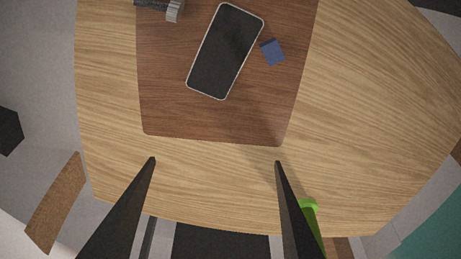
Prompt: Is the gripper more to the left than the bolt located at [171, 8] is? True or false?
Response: false

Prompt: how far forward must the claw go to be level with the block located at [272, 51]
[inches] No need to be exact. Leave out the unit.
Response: 10

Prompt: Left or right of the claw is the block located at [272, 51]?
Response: right

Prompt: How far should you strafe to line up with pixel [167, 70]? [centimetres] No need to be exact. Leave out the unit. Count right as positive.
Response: -11

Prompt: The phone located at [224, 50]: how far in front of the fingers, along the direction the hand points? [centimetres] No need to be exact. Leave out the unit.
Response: 26

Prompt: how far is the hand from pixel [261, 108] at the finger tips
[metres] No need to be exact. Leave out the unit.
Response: 0.30

